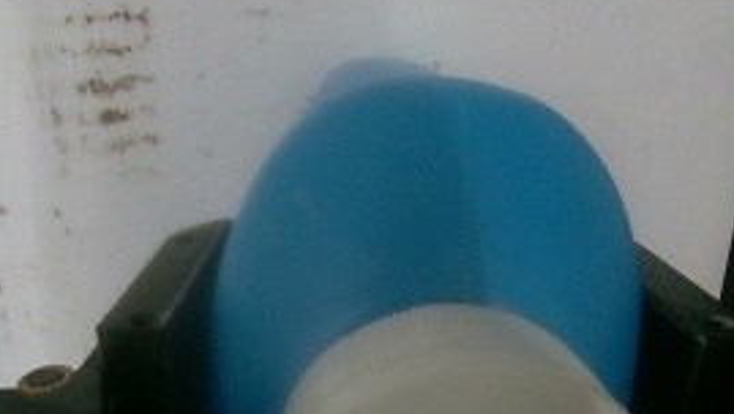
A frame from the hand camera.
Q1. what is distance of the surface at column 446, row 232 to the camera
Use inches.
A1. Roughly 2.8 in.

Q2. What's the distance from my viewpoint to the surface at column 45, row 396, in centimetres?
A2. Roughly 6.5 cm.

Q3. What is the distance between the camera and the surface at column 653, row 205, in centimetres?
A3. Roughly 23.5 cm.

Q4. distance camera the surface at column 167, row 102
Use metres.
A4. Roughly 0.217 m.

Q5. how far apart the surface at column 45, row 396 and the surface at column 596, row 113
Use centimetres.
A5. Roughly 20.9 cm.

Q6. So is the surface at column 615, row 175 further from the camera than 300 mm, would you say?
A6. Nope.

